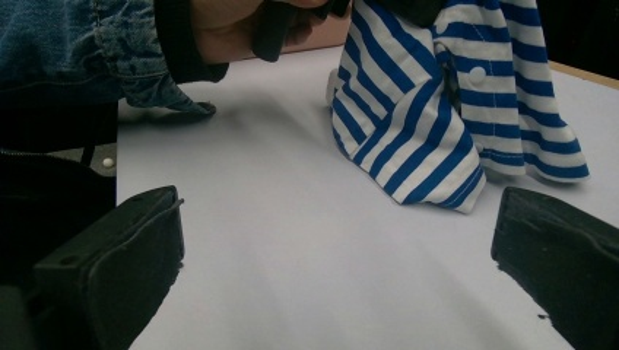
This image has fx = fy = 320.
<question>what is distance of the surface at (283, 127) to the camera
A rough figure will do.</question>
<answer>30 cm</answer>
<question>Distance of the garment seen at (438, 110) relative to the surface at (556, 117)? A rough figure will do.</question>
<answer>8 cm</answer>
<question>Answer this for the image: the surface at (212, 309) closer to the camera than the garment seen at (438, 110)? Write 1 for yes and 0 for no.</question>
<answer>1</answer>
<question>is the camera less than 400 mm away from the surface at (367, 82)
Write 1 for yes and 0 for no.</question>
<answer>1</answer>
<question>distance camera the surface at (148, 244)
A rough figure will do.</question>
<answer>7 cm</answer>
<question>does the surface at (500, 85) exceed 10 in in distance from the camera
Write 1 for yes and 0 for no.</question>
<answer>0</answer>
